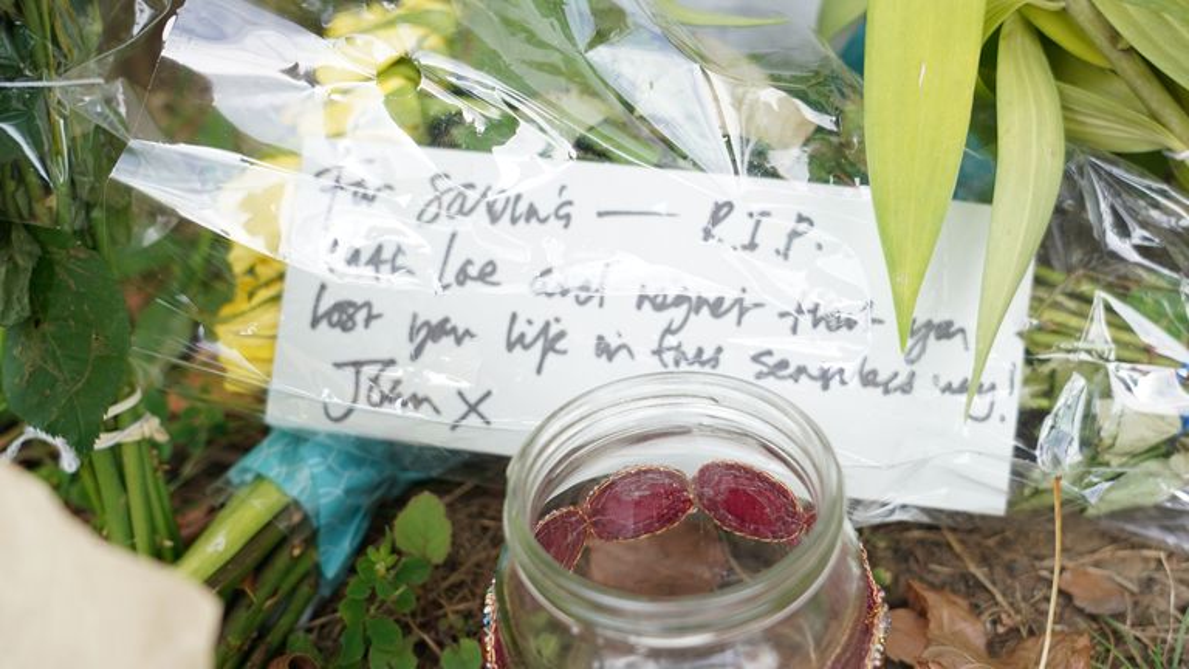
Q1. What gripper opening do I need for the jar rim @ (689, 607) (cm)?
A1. 6.8

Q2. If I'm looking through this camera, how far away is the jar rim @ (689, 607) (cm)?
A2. 35.6

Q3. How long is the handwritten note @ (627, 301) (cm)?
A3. 18.9

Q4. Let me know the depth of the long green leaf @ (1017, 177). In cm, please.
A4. 44.3

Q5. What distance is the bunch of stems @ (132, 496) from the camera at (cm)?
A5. 48.2

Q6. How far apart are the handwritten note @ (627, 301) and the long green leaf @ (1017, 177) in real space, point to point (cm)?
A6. 10.2

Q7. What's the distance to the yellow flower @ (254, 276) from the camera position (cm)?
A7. 48.2

